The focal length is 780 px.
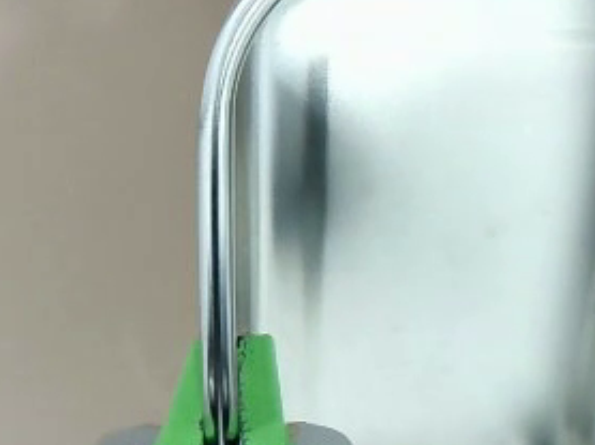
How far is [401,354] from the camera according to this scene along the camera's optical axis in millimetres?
286

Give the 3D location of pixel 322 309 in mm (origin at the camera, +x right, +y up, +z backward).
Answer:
(9, -31, -274)

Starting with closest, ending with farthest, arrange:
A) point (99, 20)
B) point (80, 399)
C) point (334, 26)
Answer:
point (334, 26), point (99, 20), point (80, 399)

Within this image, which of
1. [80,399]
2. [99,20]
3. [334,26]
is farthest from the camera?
[80,399]

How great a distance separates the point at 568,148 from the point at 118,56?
0.160 metres

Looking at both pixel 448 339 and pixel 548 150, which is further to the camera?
pixel 448 339

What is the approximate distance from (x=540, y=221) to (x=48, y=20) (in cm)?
18.8

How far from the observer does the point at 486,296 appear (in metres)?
0.280

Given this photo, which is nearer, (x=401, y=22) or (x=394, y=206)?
(x=401, y=22)

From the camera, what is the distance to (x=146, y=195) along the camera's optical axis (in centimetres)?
27.9

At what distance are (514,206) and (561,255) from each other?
29mm

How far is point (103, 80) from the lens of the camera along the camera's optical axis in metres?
0.263

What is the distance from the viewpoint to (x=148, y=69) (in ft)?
0.864

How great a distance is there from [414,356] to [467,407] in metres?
0.034

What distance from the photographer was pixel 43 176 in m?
0.274

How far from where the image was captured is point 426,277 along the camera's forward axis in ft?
0.901

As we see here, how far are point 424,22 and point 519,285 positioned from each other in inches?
4.10

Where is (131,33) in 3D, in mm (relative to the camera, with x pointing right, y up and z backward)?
(-57, 65, -258)

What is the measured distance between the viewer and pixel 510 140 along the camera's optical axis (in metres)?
0.256

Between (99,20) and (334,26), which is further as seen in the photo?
(99,20)

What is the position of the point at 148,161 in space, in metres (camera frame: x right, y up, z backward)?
(-0.053, 0.022, -0.274)

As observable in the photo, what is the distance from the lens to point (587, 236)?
0.895ft

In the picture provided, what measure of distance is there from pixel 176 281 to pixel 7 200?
7.1 cm
